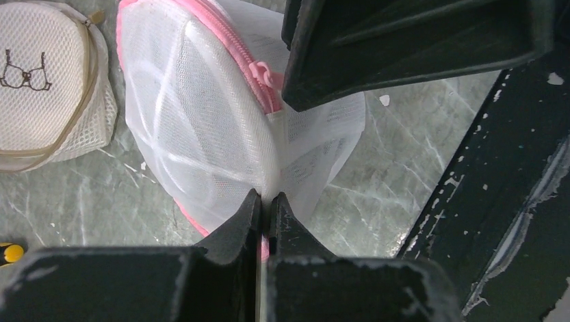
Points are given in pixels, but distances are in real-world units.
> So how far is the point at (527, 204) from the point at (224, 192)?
around 0.24 metres
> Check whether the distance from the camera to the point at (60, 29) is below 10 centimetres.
nope
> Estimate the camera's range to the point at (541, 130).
around 0.24 metres
